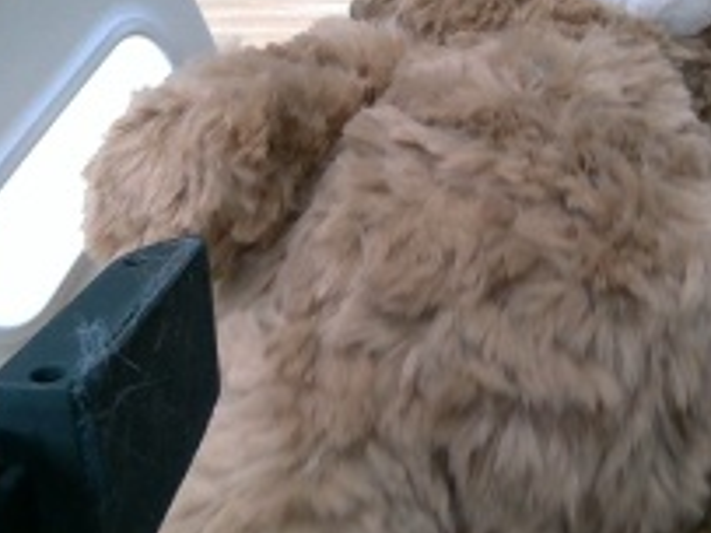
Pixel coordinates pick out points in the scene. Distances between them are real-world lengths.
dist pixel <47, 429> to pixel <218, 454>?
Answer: It comes to 5.9 centimeters.
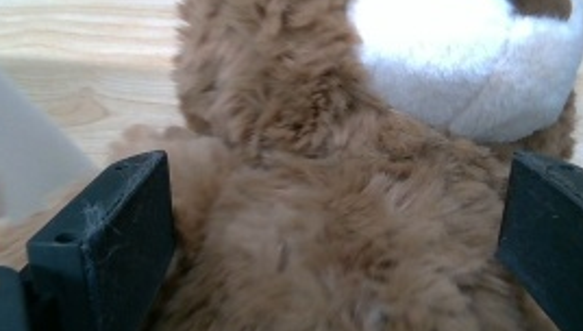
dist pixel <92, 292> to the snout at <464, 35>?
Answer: It comes to 9.1 centimeters.
